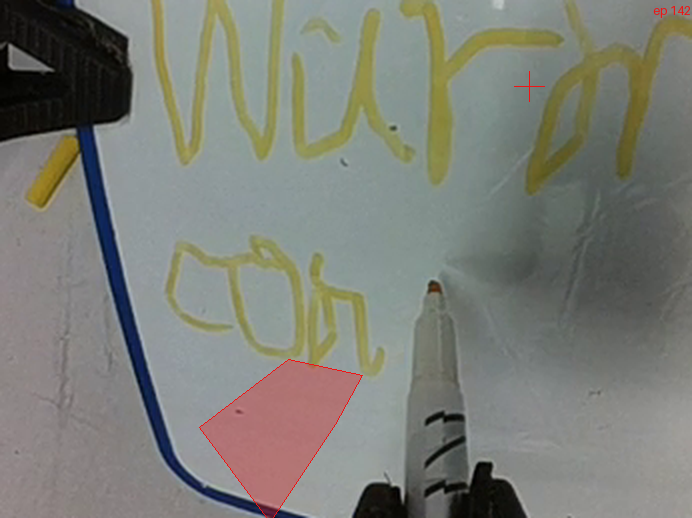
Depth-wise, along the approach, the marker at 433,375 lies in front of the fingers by 1 inch.
